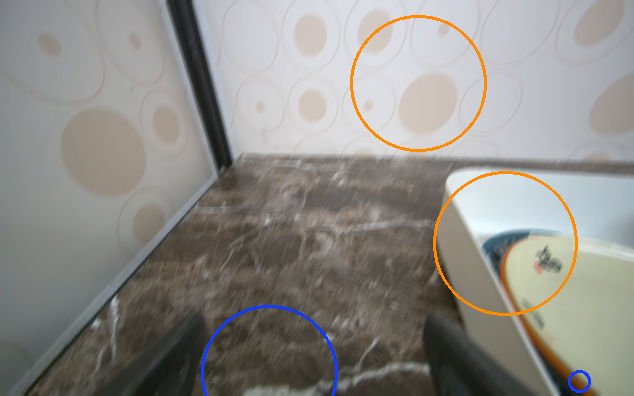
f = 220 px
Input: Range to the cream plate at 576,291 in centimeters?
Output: Roughly 17.3 centimetres
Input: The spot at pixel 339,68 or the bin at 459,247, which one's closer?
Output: The bin at 459,247
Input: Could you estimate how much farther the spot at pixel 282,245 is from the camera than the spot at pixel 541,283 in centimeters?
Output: Roughly 10.3 centimetres
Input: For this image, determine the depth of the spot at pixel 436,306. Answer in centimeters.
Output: Roughly 21.3 centimetres
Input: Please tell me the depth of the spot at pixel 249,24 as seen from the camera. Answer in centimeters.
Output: Roughly 39.7 centimetres
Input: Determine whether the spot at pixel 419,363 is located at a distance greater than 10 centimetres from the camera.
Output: Yes
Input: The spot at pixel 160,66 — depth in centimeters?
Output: Roughly 36.5 centimetres
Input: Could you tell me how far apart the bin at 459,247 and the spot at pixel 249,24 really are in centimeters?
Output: Roughly 45.7 centimetres
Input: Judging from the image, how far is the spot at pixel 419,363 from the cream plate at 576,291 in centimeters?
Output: Roughly 13.4 centimetres
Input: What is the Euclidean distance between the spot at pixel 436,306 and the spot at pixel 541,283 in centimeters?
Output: Roughly 8.2 centimetres
